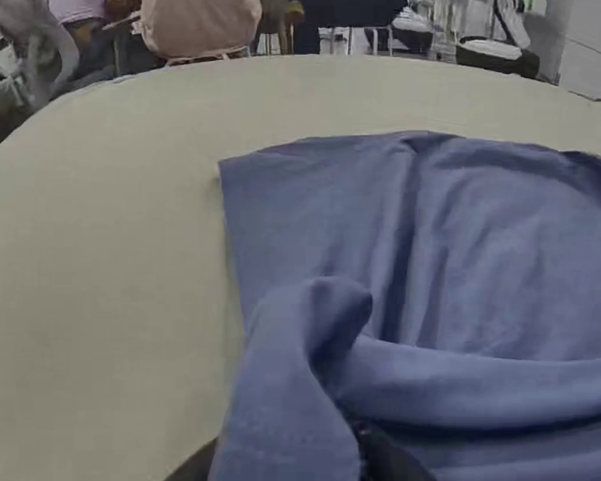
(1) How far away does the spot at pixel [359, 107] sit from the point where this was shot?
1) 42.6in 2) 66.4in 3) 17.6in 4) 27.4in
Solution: 3
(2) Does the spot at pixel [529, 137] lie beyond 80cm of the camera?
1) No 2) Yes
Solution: 1
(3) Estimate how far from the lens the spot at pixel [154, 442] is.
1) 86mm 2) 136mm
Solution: 2
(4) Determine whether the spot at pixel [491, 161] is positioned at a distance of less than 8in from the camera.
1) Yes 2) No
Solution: 2
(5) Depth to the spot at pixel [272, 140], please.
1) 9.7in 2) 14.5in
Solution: 2
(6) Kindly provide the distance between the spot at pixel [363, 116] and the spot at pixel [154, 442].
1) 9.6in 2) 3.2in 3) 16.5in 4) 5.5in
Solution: 3
